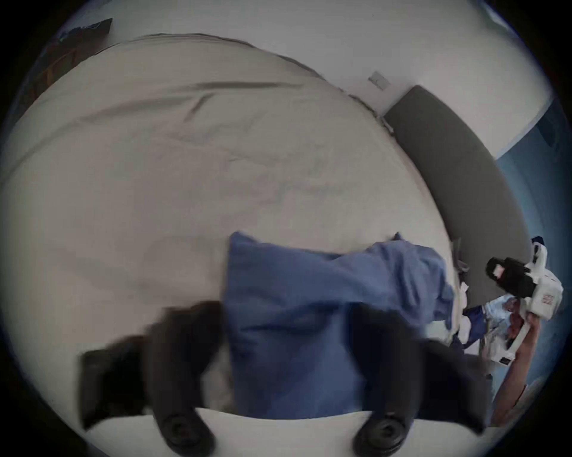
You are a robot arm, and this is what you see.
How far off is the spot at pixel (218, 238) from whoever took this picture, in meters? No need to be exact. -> 0.12 meters.
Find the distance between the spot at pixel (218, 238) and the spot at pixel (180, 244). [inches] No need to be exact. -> 1 inch.
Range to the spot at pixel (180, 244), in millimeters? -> 105 millimeters.
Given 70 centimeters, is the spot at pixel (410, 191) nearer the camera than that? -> Yes.
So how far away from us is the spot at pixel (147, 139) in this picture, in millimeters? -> 116 millimeters.
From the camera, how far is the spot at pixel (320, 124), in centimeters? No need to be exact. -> 31 centimeters.
